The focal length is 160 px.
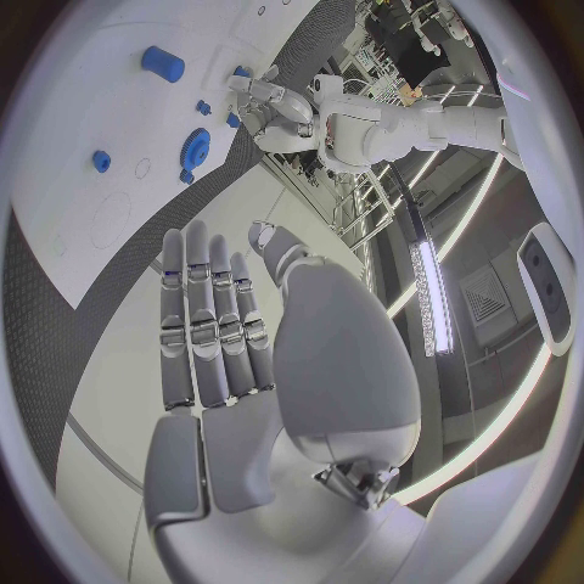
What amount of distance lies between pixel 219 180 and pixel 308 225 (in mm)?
975

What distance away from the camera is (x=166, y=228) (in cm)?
31.1

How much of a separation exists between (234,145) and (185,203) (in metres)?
0.181

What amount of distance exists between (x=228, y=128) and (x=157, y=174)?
182mm

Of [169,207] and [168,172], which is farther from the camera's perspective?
[169,207]

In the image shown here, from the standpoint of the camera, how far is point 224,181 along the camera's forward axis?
1.680 feet

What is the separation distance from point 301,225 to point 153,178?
1.244 meters

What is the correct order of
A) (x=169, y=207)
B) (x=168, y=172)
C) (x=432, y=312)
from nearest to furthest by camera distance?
(x=168, y=172)
(x=169, y=207)
(x=432, y=312)

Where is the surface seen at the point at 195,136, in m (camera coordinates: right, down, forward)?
(-0.143, -0.195, 0.191)

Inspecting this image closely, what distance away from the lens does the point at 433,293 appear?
50.1 cm

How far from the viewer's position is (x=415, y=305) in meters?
1.958

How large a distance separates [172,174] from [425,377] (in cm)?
270.2

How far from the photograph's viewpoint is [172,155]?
17.7 cm

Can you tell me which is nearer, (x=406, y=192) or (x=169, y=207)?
(x=169, y=207)

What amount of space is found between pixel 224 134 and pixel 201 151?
101 millimetres

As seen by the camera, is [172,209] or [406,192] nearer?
[172,209]

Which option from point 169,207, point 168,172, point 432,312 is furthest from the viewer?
point 432,312

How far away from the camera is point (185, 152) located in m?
0.193

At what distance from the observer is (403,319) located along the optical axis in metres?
2.139

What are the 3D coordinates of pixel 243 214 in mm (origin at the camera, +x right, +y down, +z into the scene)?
(-322, -471, 1178)

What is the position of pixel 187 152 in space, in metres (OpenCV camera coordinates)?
(-0.154, -0.175, 0.195)

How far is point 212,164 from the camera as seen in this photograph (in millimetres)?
329

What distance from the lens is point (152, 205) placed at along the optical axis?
20.8 centimetres
